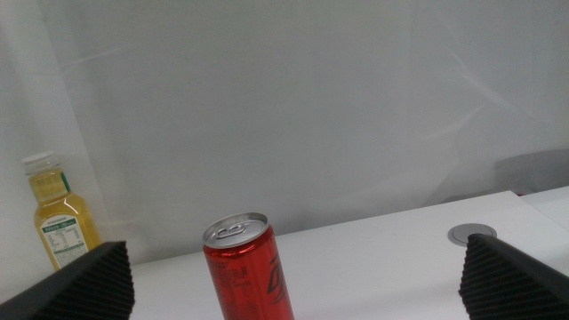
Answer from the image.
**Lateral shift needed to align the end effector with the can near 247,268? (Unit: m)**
left by 0.033

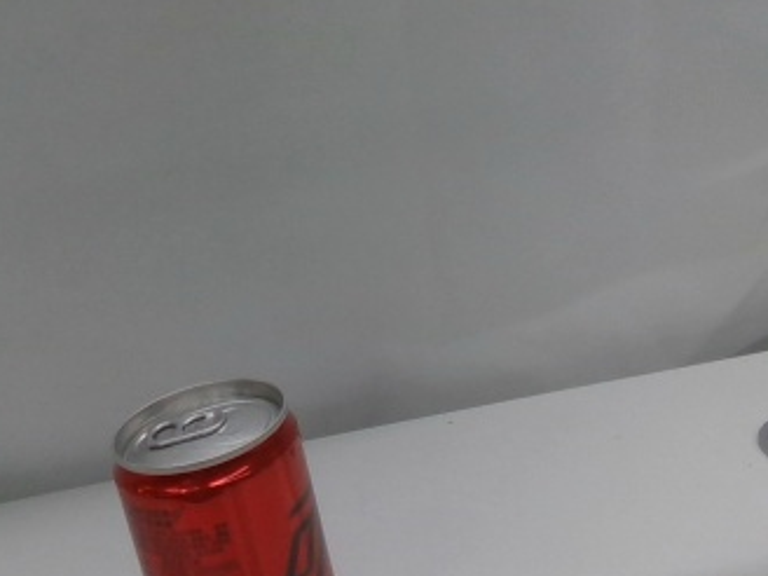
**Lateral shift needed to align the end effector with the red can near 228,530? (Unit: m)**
left by 0.033

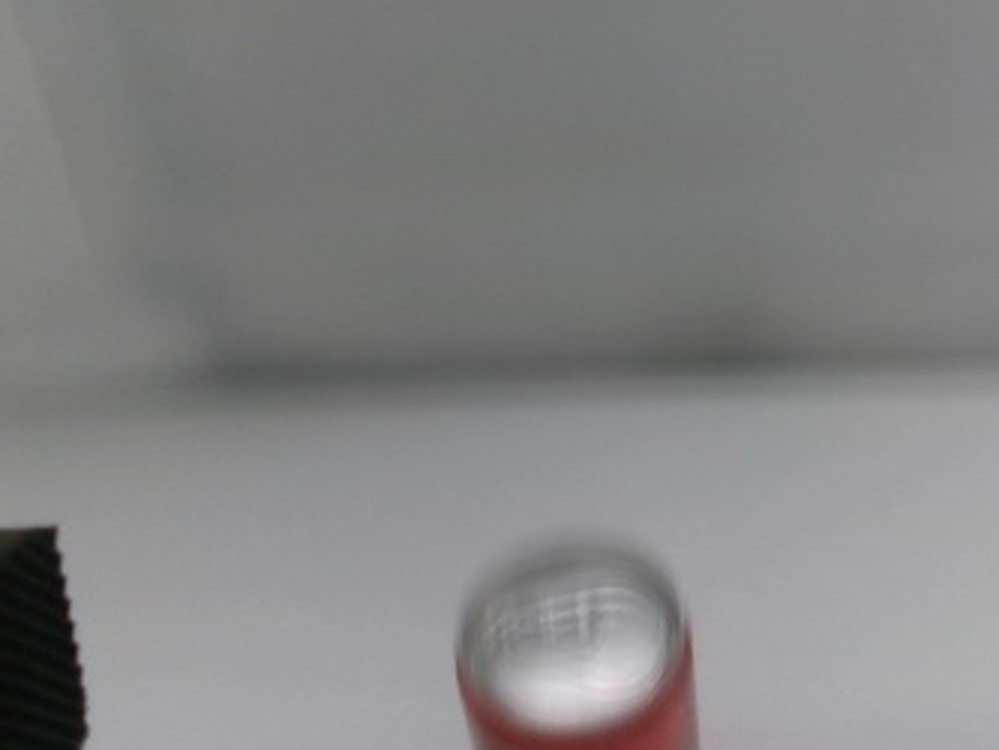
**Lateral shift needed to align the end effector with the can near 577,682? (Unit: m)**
left by 0.011

